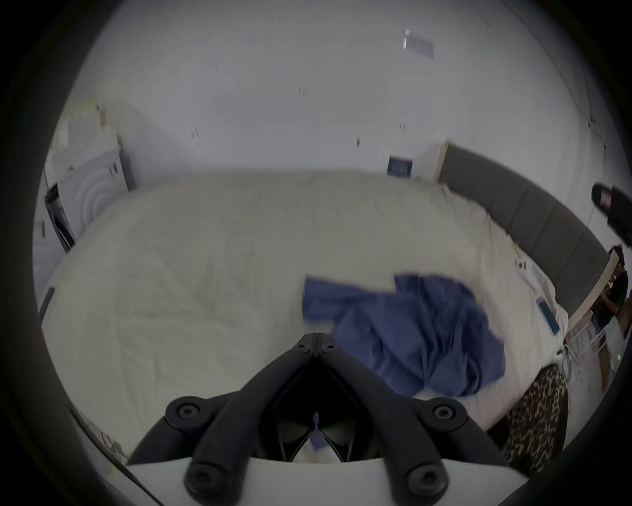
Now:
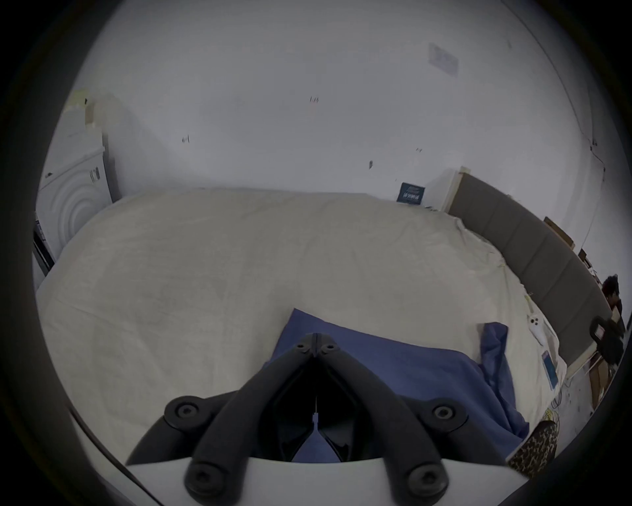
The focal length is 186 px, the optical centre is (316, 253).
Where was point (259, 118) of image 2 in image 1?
[257, 110]
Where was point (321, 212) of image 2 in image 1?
[312, 180]
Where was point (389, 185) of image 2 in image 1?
[378, 159]
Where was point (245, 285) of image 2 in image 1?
[245, 222]
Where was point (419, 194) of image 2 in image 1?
[407, 167]
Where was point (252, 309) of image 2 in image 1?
[249, 235]
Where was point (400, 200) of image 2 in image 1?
[389, 173]
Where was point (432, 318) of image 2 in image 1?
[402, 245]
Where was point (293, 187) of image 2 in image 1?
[290, 167]
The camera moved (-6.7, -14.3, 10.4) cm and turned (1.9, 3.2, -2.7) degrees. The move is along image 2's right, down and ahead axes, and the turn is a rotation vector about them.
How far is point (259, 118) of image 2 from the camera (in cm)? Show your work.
Match in image 1: (257, 110)
Lens distortion: too large to triangulate
Estimated depth ~ 69.7 cm
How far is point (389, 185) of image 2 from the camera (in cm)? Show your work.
Match in image 1: (378, 159)
Lens distortion: too large to triangulate
Estimated depth ~ 96.4 cm
